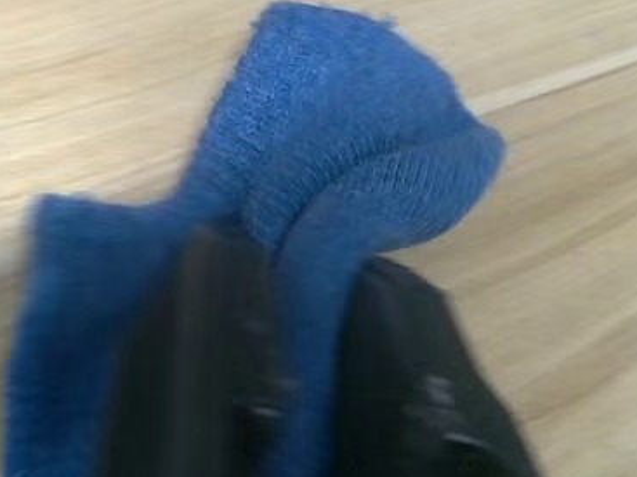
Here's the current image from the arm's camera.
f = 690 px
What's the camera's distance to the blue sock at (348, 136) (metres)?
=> 0.110
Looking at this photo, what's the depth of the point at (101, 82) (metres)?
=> 0.121
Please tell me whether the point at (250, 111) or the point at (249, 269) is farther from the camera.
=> point at (250, 111)
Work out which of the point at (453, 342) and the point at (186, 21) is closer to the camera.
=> point at (453, 342)
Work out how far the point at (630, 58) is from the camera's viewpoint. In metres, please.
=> 0.169
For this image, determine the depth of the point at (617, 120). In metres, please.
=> 0.161
